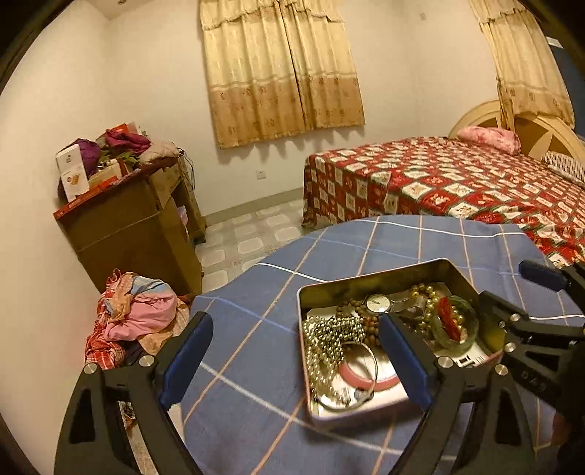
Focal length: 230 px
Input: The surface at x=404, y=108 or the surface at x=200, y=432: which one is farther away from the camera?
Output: surface at x=404, y=108
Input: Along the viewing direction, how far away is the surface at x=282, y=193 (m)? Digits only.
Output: 2.29
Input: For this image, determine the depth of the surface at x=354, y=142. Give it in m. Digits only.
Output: 2.23
